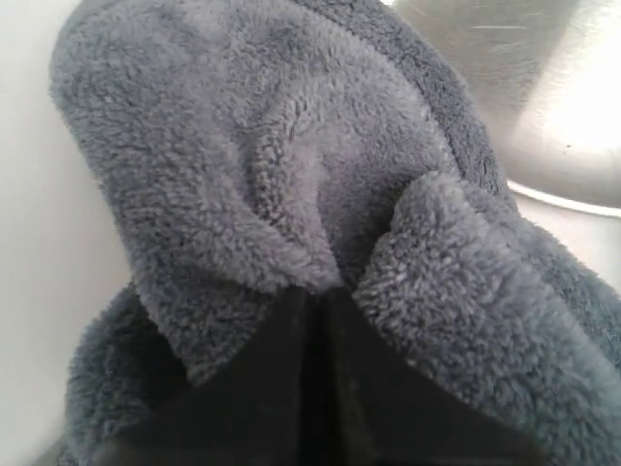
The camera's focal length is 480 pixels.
Relative to the jaws and in their own frame, the towel @ (253, 165) is 1.6 cm left, 4.2 cm up and 2.0 cm forward.
Relative to the jaws and in their own frame, the silver plate @ (543, 97) is 8.6 cm right, 5.1 cm up and 8.0 cm forward.
